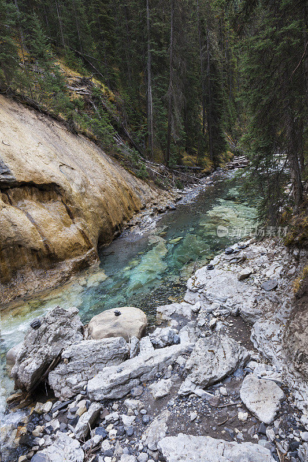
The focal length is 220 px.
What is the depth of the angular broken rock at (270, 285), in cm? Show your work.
Endpoints: (261, 287), (278, 283)
Real size ≈ 38.5 cm
Size in pixels = √((278 − 261)² + (287 − 283)²) = 17 px
Depth = focal length × real size / size in pixels = 220 × 38.5 / 17 = 498.2 cm
